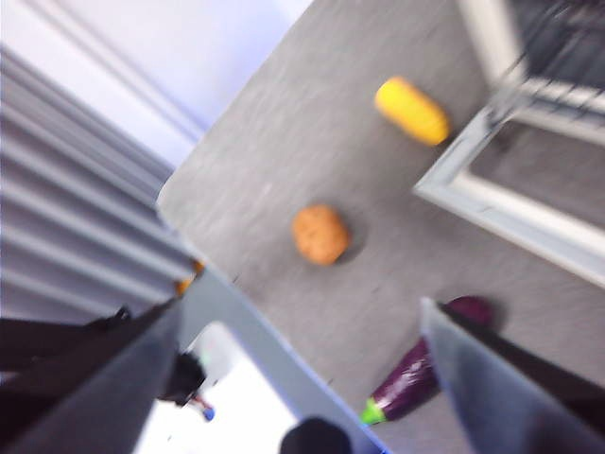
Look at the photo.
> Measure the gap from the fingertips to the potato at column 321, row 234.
About 380 mm
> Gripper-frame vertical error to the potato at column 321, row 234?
Down by 123 mm
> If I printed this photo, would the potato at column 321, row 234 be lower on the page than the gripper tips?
No
